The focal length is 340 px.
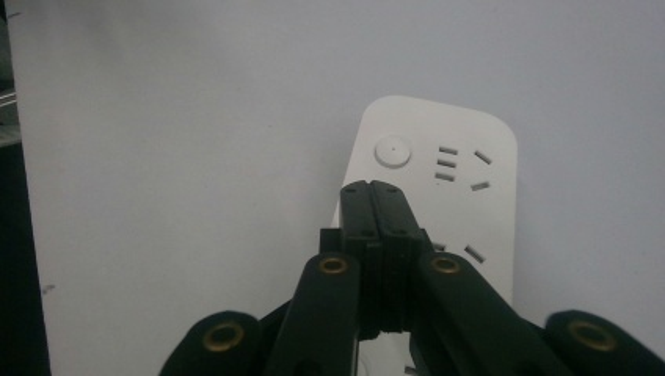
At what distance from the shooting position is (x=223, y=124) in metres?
0.186

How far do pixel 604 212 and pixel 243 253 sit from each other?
17.4 centimetres

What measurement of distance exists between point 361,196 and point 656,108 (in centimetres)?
21.0

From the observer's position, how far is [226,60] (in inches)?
8.17

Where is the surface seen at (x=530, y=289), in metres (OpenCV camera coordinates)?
(0.087, 0.044, 0.148)

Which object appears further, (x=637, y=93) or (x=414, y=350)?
(x=637, y=93)

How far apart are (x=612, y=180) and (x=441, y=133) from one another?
102 mm

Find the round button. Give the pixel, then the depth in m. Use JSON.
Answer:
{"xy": [392, 152], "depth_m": 0.139}

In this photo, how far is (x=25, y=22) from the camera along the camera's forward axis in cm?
21.9

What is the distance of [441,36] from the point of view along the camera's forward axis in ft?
0.718

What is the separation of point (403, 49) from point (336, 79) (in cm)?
4.9

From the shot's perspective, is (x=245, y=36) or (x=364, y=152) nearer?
(x=364, y=152)

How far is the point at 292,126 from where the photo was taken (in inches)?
7.31

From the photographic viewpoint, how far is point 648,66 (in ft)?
0.685

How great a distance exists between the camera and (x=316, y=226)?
160mm

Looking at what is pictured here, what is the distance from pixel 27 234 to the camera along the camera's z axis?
161mm

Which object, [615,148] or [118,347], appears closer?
[118,347]

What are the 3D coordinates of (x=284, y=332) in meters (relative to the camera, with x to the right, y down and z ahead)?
(-0.007, 0.023, 0.053)
